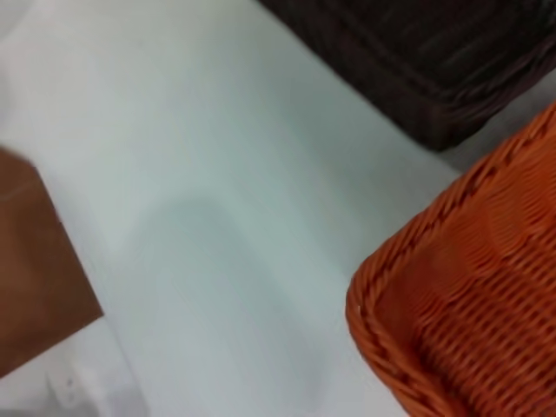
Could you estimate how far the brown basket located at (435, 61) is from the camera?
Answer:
Approximately 391mm
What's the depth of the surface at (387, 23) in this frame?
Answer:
Approximately 408mm
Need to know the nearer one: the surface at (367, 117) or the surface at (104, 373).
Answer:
The surface at (104, 373)
